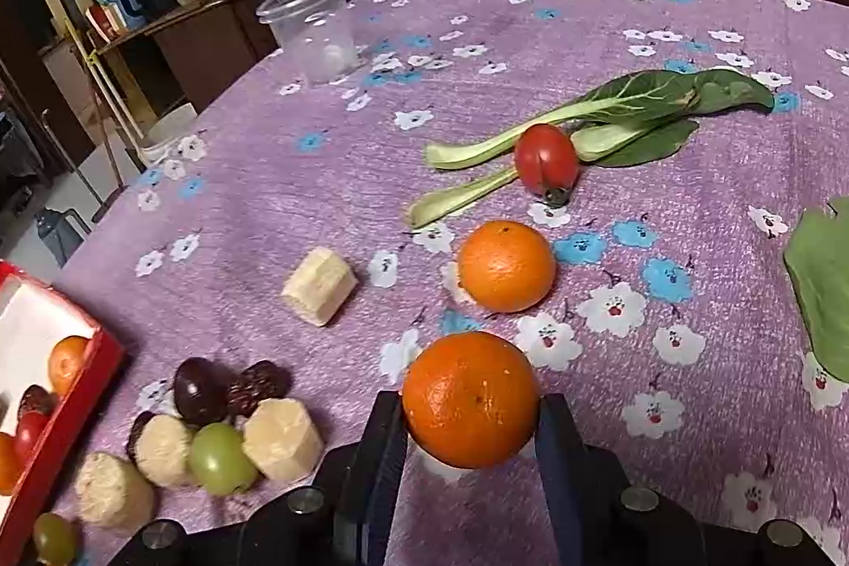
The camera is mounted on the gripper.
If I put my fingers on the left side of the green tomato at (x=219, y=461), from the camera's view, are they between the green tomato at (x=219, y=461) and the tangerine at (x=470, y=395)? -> no
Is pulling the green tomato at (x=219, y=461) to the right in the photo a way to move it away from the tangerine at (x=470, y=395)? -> no
